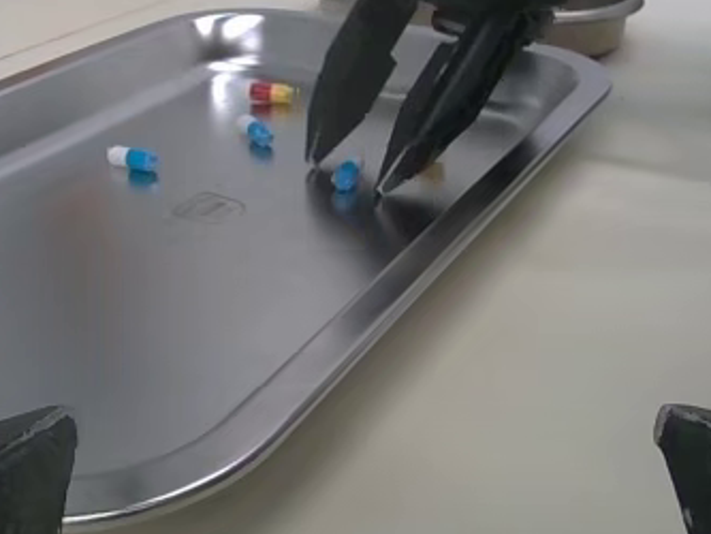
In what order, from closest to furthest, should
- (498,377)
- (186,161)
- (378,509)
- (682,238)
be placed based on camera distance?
(378,509) < (498,377) < (682,238) < (186,161)

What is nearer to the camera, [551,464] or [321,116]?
[551,464]

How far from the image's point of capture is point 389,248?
0.872 ft

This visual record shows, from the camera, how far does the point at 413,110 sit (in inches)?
11.87

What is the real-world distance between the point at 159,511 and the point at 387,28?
217 millimetres

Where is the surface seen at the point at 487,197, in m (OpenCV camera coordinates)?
(0.038, -0.019, 0.247)

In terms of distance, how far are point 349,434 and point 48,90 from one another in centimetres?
22.9

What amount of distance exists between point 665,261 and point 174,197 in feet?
0.525

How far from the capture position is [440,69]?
302mm

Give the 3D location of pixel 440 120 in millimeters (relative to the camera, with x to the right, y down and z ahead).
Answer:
(28, -48, 290)

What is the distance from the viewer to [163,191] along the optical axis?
0.973ft

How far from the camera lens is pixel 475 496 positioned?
0.557 ft

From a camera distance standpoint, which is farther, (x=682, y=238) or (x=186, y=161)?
(x=186, y=161)

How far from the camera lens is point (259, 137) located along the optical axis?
0.332 meters

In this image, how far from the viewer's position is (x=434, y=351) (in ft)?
0.700

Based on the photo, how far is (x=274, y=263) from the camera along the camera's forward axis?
0.255 m

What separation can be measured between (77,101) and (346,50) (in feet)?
0.398

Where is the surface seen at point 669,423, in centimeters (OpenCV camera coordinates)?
(3.7, 1.9, 10.1)

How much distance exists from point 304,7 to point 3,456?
46.6 centimetres

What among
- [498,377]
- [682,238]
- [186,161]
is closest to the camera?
[498,377]

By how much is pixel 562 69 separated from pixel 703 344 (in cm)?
15.5

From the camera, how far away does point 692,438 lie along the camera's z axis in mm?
96
